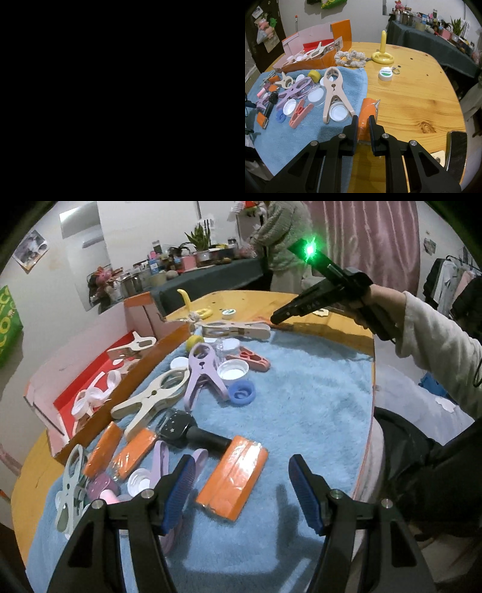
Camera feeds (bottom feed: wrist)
[request] What's the distance to the fluffy blue towel located at <301, 412> from the camera position?
1. 49.7 cm
2. 18.4 cm
3. 30.2 cm
4. 81.6 cm
[reply] 2
[request] Which is closest to the camera between the spot at pixel <211, 282> and the flat orange plastic-wrapped packet located at <232, 482>?
1. the spot at pixel <211, 282>
2. the flat orange plastic-wrapped packet located at <232, 482>
[reply] 2
[request] Which is the closer of the two, the spot at pixel <192, 542> or the spot at pixel <140, 434>?
1. the spot at pixel <192, 542>
2. the spot at pixel <140, 434>
[reply] 1
[request] Between the spot at pixel <288, 486> and the spot at pixel <311, 344>, what's closest to the camera?
1. the spot at pixel <288, 486>
2. the spot at pixel <311, 344>
[reply] 1
[request] Straight-line distance, the flat orange plastic-wrapped packet located at <232, 482> to the fluffy blue towel located at <301, 412>?
1. 18.0 cm
2. 10.0 cm
3. 5.6 cm
4. 32.3 cm
[reply] 2
